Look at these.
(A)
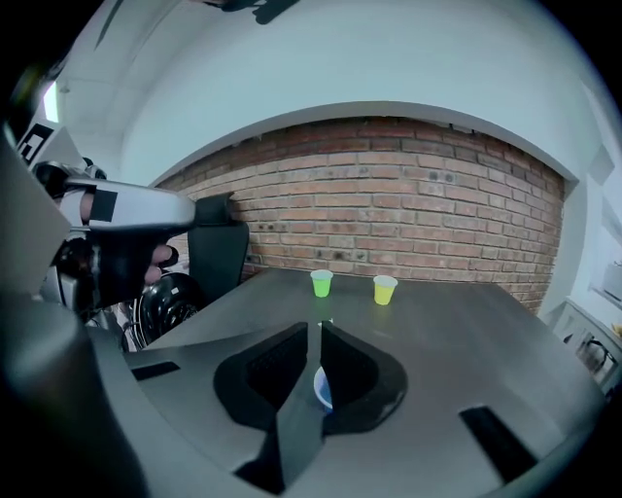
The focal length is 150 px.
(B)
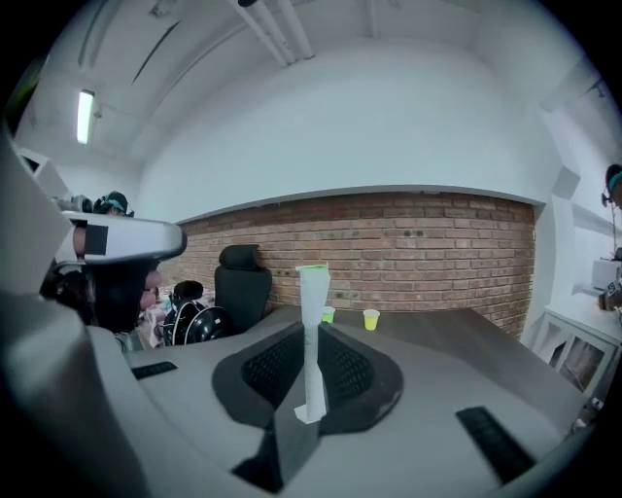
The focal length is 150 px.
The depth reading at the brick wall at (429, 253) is 64.9cm.
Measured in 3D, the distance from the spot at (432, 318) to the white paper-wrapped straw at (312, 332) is 80.4cm.
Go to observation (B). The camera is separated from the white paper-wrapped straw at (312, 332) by 10.5cm.
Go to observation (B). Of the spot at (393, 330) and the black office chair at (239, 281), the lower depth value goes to the spot at (393, 330).
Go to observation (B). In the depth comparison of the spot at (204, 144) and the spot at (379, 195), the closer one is the spot at (379, 195).
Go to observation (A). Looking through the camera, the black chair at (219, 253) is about 63.8cm away.
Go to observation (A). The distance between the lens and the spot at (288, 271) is 66.6cm.
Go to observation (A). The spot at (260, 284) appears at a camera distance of 55.3cm.
